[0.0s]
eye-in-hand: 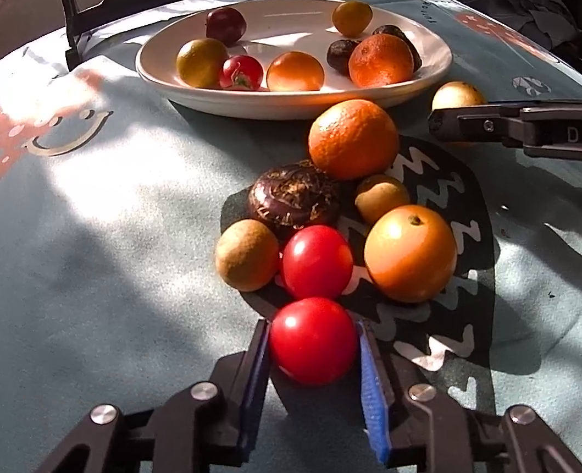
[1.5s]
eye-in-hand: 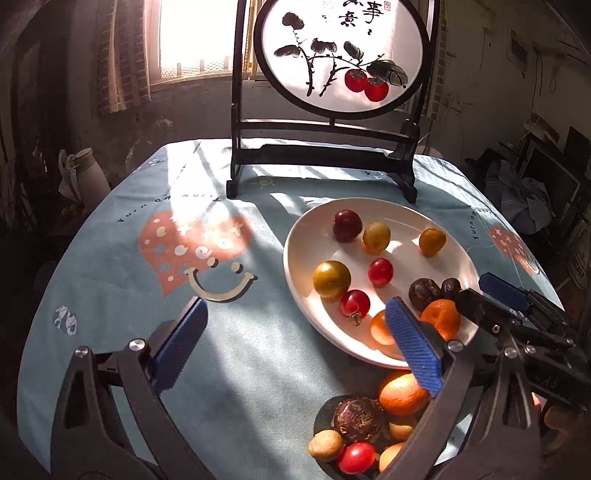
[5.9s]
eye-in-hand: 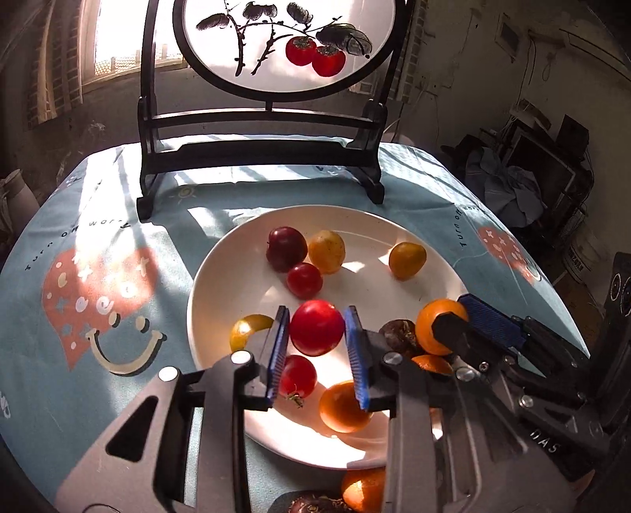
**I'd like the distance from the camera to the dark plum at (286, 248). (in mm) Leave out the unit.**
214

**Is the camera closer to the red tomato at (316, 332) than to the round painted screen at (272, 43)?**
Yes

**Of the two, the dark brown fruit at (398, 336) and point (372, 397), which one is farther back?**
dark brown fruit at (398, 336)

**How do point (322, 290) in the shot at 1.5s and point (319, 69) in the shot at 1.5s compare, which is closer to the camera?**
point (322, 290) in the shot at 1.5s

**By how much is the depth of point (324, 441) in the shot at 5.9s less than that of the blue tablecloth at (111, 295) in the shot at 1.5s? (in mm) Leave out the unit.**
69

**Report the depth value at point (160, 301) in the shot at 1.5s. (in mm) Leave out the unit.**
203

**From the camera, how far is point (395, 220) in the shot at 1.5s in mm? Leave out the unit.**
328

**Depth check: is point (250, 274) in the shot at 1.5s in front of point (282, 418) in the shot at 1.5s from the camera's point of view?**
No

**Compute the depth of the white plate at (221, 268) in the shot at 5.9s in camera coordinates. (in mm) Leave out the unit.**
196

